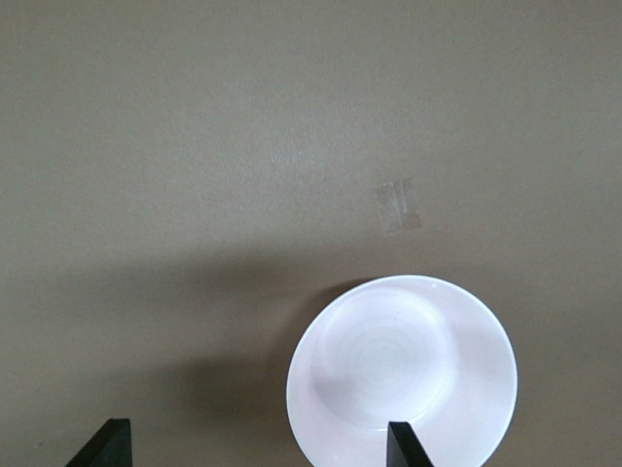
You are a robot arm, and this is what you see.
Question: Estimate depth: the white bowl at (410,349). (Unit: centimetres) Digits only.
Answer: 26.2

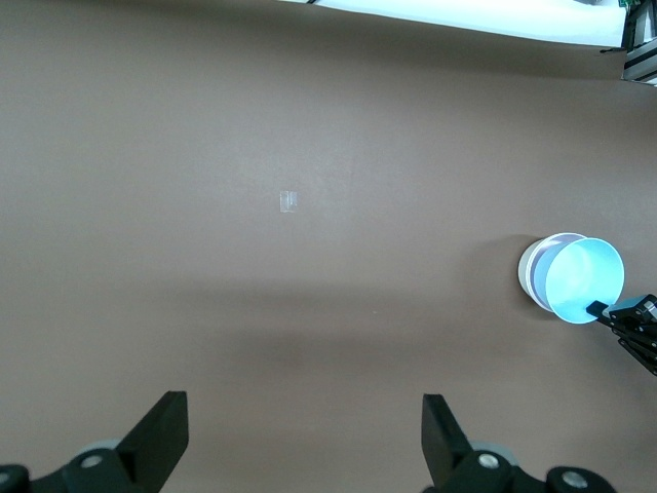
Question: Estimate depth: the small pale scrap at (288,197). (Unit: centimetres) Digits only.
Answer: 58.4

